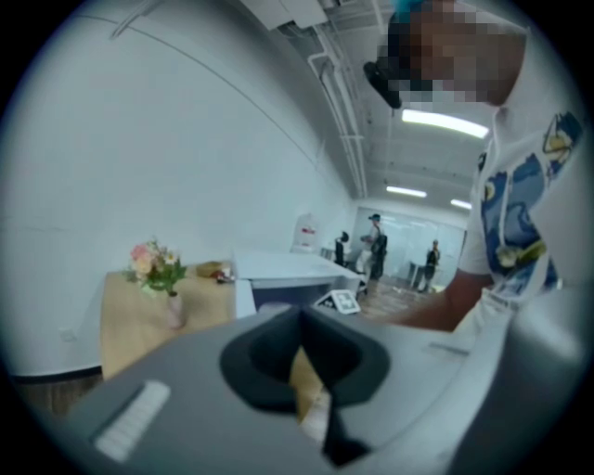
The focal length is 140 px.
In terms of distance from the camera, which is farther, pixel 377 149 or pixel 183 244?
pixel 377 149

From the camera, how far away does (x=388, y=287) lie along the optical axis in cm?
339.0

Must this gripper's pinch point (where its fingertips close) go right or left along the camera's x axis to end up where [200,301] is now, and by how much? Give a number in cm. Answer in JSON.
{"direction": "left", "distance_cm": 44.1}

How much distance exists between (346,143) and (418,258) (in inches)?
173.59

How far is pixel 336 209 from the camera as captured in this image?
12.664 ft

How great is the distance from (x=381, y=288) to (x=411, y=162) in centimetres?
401.8

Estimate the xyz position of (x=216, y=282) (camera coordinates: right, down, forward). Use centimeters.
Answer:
(-46.6, 25.8, 71.6)

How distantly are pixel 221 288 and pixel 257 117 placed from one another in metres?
1.503

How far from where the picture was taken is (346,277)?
494mm

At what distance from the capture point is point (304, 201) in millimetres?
2294

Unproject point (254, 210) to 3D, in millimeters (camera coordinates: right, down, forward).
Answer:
(-450, -283, 1396)

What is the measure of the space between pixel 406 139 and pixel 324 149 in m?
2.471

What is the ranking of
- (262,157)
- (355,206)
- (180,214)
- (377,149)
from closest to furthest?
(180,214) → (262,157) → (377,149) → (355,206)

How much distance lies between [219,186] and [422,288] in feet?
17.288

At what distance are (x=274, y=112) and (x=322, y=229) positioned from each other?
8.020 feet

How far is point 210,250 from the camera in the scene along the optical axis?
1.027 meters

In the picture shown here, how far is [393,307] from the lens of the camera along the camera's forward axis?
2276mm

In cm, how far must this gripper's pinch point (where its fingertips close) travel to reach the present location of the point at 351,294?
29.2

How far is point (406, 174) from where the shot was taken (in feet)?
13.157

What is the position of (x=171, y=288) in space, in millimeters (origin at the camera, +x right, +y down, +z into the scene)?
(-383, 156, 323)

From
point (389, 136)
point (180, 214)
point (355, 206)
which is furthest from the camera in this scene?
point (355, 206)

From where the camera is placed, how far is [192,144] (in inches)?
27.72

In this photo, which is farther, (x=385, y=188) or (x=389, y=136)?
(x=385, y=188)

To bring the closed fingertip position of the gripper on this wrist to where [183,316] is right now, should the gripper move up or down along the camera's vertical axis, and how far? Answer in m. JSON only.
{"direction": "down", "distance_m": 0.219}

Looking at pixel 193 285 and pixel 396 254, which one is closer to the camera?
pixel 193 285

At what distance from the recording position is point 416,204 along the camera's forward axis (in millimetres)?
4236

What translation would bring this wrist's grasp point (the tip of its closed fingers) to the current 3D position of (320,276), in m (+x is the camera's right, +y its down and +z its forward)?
(0.065, 0.075, 0.334)
